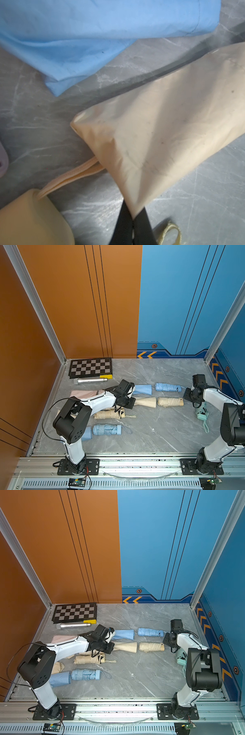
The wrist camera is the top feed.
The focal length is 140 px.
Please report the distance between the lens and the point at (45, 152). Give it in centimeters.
11.8
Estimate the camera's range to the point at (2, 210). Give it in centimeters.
9.6
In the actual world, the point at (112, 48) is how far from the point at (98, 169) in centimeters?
9.1
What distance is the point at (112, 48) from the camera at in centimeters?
10.9
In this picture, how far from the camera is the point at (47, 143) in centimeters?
11.8
